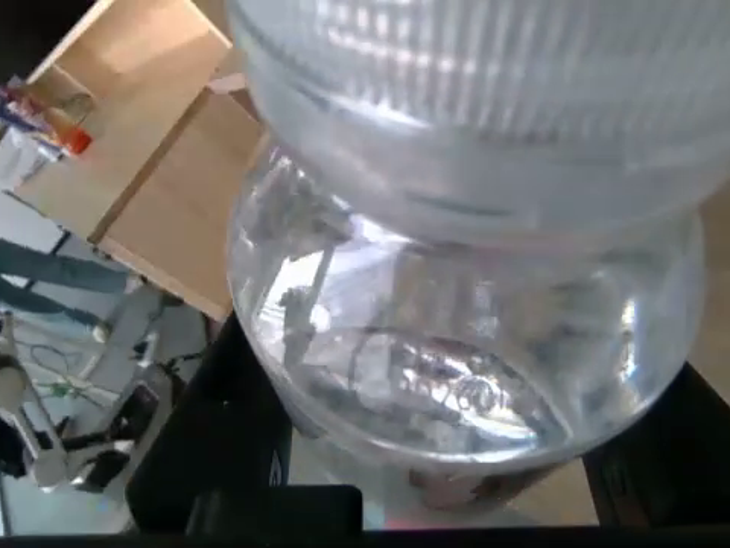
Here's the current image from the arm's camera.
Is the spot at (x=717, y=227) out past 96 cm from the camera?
nope
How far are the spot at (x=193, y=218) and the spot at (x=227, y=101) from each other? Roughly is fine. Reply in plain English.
My estimate is 21 cm.
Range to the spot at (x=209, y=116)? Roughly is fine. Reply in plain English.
Somewhere near 84 cm.
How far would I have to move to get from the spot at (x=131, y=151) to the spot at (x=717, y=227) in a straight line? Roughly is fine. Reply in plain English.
About 85 cm apart.
